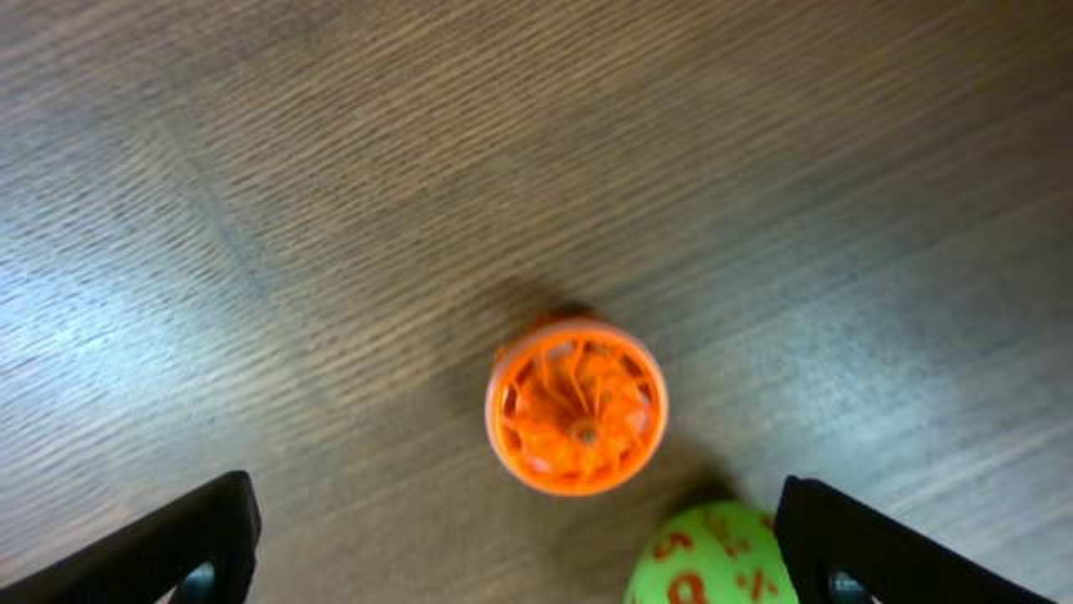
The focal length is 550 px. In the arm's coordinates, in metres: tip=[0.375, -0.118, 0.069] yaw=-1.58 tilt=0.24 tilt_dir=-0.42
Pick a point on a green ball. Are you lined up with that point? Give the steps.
Green ball: pixel (710, 562)
Going straight down, the gripper lands at: (511, 386)
Error right in the image ≈ 0.051 m
Error up in the image ≈ -0.045 m
Image right, in the arm's axes = (cos(yaw), sin(yaw)) = (cos(-1.58), sin(-1.58)) = (-0.009, -1.000)
Image up, in the arm's axes = (-sin(yaw), cos(yaw)) = (1.000, -0.009)
Move = error right × image right + error up × image up = 0.051 × (-0.009, -1.000) + (-0.045) × (1.000, -0.009) = (-0.045, -0.051) m
Target = tip + move = (0.375, -0.118) + (-0.045, -0.051) = (0.330, -0.169) m
Length of the move = √((-0.045)² + (-0.051)²) = 0.068 m
Lined up (within 0.02 m)? 0.068 ≥ 0.02, so no
